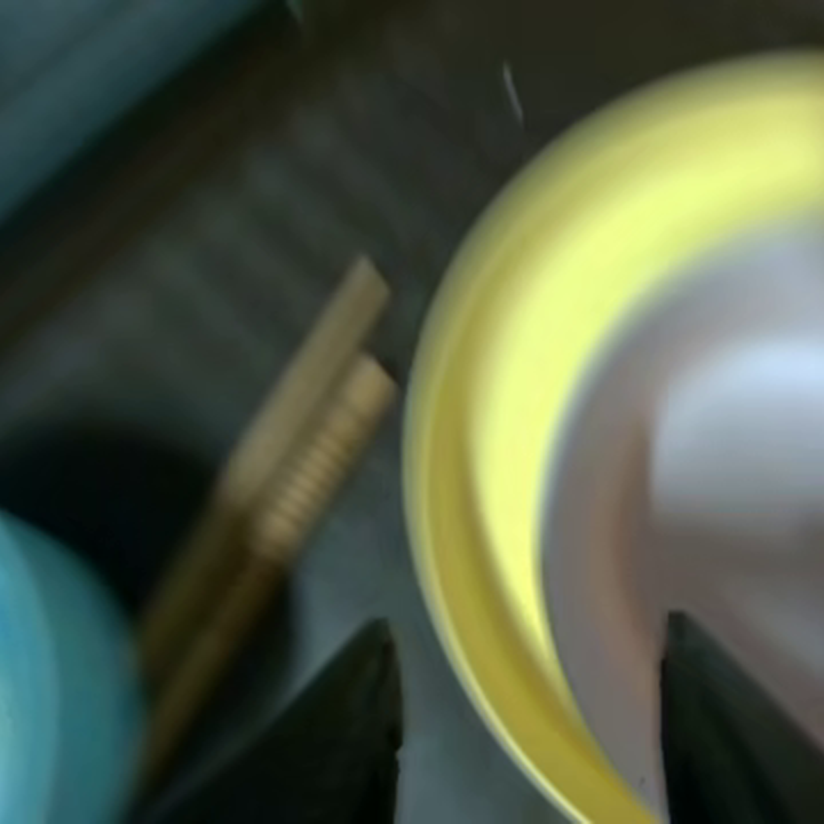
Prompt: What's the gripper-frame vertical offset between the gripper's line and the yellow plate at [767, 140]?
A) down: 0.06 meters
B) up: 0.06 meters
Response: B

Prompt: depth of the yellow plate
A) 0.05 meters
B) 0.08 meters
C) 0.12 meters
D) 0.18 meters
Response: D

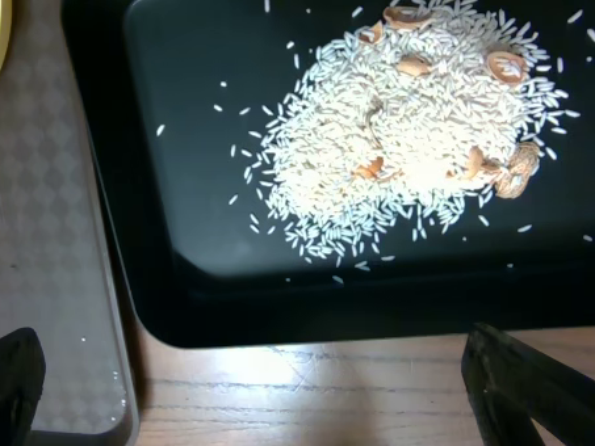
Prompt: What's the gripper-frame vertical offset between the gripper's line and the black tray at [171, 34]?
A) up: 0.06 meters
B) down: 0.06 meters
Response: A

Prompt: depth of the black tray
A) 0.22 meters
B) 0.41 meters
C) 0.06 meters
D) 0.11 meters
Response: A

